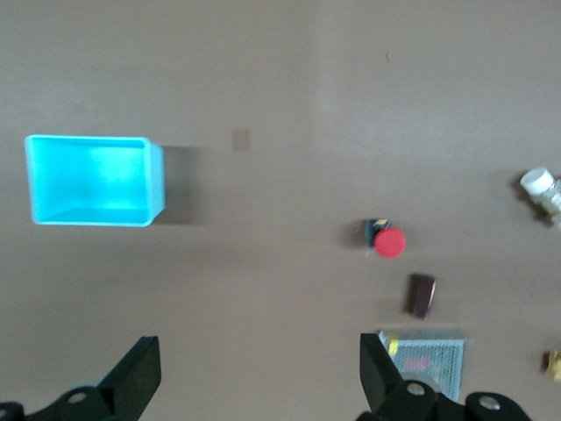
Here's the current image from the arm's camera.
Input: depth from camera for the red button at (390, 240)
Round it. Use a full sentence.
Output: The red button at (390, 240) sits 42 centimeters from the camera.
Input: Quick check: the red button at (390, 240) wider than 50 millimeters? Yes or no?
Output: No.
